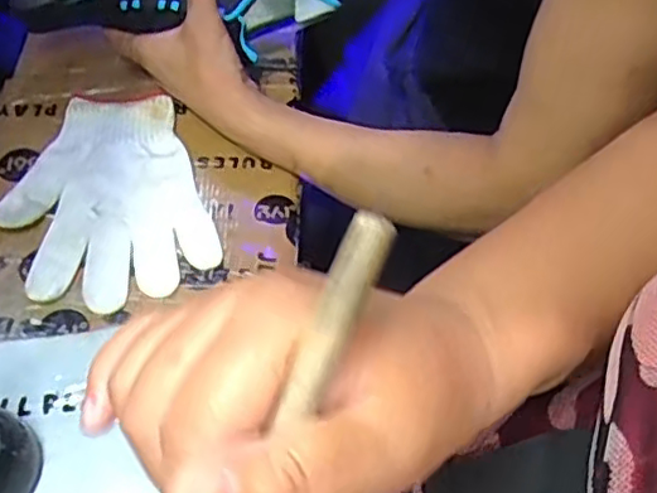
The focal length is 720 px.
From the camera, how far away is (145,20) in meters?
0.569

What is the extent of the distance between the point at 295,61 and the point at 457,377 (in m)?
0.507

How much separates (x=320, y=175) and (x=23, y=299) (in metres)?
0.225

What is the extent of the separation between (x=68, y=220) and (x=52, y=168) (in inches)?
2.11

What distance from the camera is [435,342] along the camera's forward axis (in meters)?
0.215

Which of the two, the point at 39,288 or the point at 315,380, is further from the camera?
the point at 39,288

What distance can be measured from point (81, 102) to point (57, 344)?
220 millimetres

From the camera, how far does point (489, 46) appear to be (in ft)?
1.952

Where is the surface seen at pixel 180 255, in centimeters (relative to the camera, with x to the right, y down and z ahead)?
(-10.6, 0.6, 52.1)

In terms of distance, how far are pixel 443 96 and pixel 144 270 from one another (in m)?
0.369

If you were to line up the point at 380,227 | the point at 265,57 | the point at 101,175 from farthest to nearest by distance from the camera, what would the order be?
the point at 265,57 > the point at 101,175 > the point at 380,227

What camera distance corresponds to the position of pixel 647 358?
21.9cm

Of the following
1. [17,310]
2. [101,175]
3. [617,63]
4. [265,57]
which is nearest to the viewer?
[617,63]

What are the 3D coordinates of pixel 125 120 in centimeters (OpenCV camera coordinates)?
(-16.4, -10.2, 58.6)

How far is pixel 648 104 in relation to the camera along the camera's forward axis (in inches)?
18.23

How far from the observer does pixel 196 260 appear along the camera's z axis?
523 mm

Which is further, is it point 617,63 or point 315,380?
point 617,63

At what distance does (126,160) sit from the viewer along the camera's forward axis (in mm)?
563

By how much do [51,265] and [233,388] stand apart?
0.372 m

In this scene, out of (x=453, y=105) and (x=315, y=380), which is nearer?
(x=315, y=380)

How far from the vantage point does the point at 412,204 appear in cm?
51.8

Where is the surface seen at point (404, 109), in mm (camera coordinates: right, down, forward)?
(86, -156, 822)

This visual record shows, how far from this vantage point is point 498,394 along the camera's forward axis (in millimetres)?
230
